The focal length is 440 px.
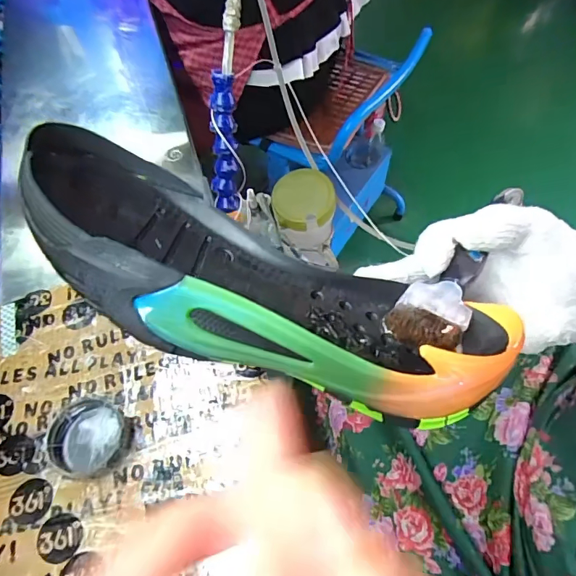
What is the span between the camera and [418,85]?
180.9 cm

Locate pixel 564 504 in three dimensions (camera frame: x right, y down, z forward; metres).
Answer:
(0.194, 0.152, 0.307)

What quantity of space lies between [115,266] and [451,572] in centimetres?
38.0

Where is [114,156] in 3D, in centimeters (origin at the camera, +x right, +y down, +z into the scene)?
(-8.8, -6.6, 22.0)

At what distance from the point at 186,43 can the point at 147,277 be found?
73.5cm

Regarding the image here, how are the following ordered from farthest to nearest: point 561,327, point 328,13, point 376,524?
point 328,13, point 376,524, point 561,327

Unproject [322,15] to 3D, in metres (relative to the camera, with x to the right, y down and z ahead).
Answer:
(0.059, -0.469, 0.761)

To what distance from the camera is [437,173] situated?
6.014ft

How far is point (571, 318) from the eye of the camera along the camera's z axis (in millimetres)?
273

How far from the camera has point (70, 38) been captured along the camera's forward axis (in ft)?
4.139

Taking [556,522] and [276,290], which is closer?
[276,290]

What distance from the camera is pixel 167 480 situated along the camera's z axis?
1.129 feet

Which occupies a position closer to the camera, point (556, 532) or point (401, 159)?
point (556, 532)

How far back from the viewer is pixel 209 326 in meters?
0.171

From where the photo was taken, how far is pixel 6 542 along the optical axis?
32.4 centimetres

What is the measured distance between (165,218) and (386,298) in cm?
12.6

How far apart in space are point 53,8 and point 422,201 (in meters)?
1.431

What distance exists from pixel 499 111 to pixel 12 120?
1.883 metres

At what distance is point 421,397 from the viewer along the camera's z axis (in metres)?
0.192

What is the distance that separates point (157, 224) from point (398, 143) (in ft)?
5.637

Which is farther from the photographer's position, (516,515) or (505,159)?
(505,159)

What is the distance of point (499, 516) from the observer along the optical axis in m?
0.354

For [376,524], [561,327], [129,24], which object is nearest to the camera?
[561,327]
